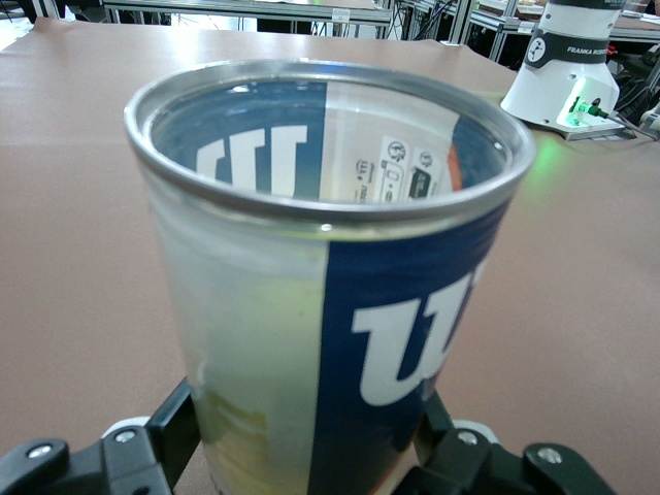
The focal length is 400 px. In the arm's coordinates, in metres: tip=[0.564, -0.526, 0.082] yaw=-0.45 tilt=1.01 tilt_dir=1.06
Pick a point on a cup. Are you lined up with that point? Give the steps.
Cup: at (310, 353)
Going straight down, the gripper lands at: (302, 488)
Gap right in the image ≈ -0.001 m
Gap up in the image ≈ -0.036 m, after correcting for the viewing angle (in raw pixels, the point is above the landing spot)
Image right, in the arm's axes = (cos(yaw), sin(yaw)) = (cos(-0.45), sin(-0.45)) = (0.900, -0.435)
Image up, in the arm's axes = (-sin(yaw), cos(yaw)) = (0.435, 0.900)
Move = gap right * image right + gap up * image up = -0.001 * (0.900, -0.435) + (-0.036) * (0.435, 0.900) = (-0.017, -0.032) m
Target = tip + move = (0.564, -0.526) + (-0.017, -0.032) = (0.547, -0.558) m
Distance to move = sqrt((-0.017)^2 + (-0.032)^2) = 0.036 m
Lined up (within 0.02 m)? 0.036 >= 0.02, so no
